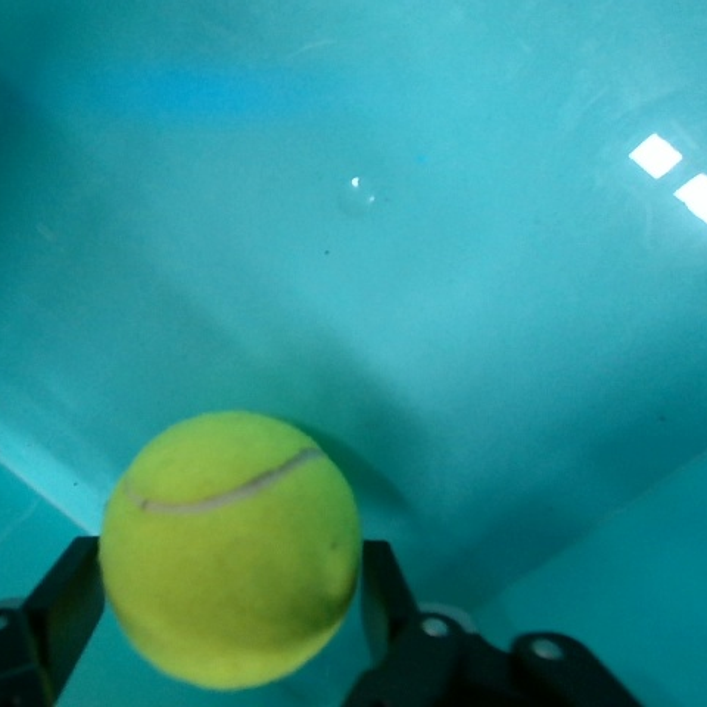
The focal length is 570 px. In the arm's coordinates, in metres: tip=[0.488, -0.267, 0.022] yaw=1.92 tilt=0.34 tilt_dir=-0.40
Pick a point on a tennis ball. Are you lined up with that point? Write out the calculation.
Tennis ball: at (231, 533)
Going straight down, the gripper lands at: (235, 563)
Error right in the image ≈ 0.007 m
Error up in the image ≈ 0.029 m
Image right, in the arm's axes = (cos(yaw), sin(yaw)) = (cos(1.92), sin(1.92)) = (-0.342, 0.940)
Image up, in the arm's axes = (-sin(yaw), cos(yaw)) = (-0.940, -0.342)
Move = error right * image right + error up * image up = 0.007 * (-0.342, 0.940) + 0.029 * (-0.940, -0.342) = (-0.030, -0.003) m
New position = tip + move = (0.488, -0.267) + (-0.030, -0.003) = (0.458, -0.270) m
Distance to move = sqrt((-0.030)^2 + (-0.003)^2) = 0.030 m
Lined up (within 0.02 m)? 0.030 >= 0.02, so no
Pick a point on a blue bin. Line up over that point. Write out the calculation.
Blue bin: at (421, 231)
Going straight down, the gripper lands at: (235, 563)
Error right in the image ≈ 0.044 m
Error up in the image ≈ 0.092 m
Image right, in the arm's axes = (cos(yaw), sin(yaw)) = (cos(1.92), sin(1.92)) = (-0.342, 0.940)
Image up, in the arm's axes = (-sin(yaw), cos(yaw)) = (-0.940, -0.342)
Move = error right * image right + error up * image up = 0.044 * (-0.342, 0.940) + 0.092 * (-0.940, -0.342) = (-0.102, 0.010) m
New position = tip + move = (0.488, -0.267) + (-0.102, 0.010) = (0.386, -0.257) m
Distance to move = sqrt((-0.102)^2 + 0.010^2) = 0.102 m
Lined up before moving (within 0.02 m)? 0.102 >= 0.02, so no
